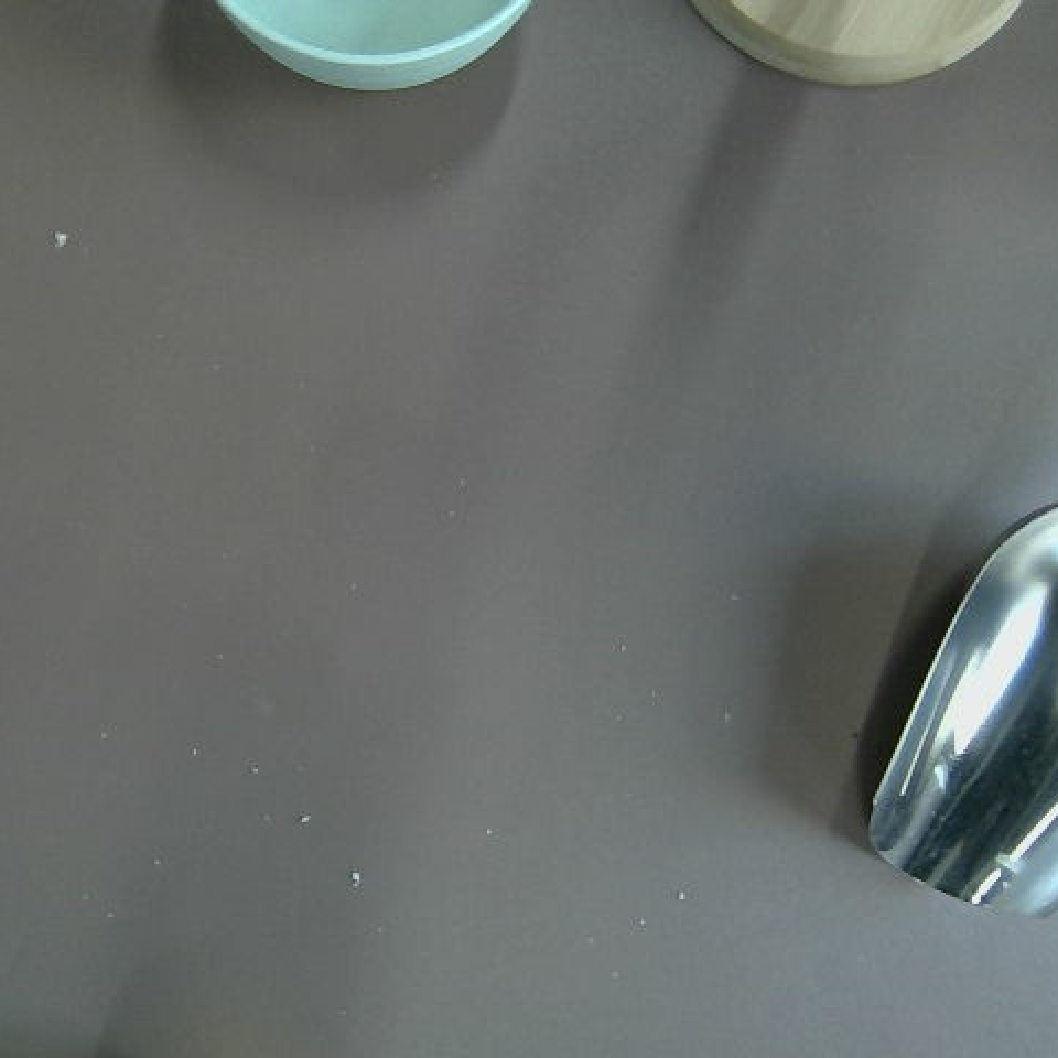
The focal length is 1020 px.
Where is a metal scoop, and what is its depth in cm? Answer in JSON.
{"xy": [997, 805], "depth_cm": 34.4}
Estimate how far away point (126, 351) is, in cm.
37.5
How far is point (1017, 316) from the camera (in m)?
0.38
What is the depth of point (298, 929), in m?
0.36
